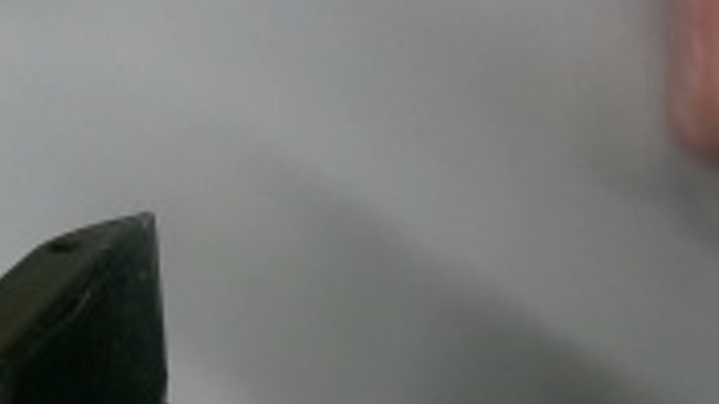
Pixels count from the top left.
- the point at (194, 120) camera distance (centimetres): 17
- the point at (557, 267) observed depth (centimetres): 15
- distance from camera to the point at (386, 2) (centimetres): 17
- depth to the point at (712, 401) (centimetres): 14
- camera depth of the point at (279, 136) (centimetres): 16
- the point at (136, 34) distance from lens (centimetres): 17
